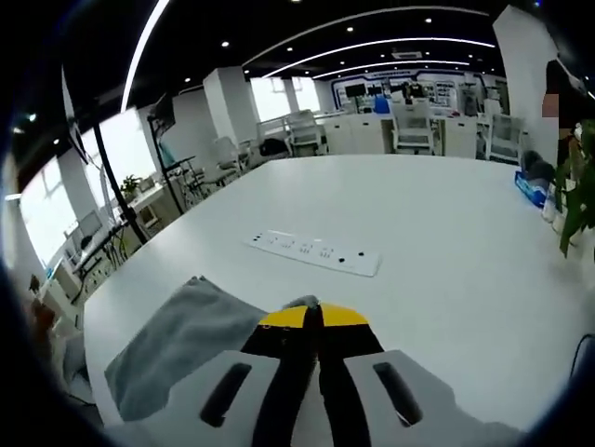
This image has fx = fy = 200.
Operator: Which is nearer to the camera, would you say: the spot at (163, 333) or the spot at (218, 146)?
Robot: spot at (163, 333)
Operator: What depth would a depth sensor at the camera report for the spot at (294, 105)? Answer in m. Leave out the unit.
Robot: 5.88
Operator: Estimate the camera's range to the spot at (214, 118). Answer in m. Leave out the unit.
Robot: 3.88
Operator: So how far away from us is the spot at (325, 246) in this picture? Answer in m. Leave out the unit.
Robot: 0.36
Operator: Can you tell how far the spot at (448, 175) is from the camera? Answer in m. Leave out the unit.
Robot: 0.48
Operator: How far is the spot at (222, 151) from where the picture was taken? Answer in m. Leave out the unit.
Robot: 3.12
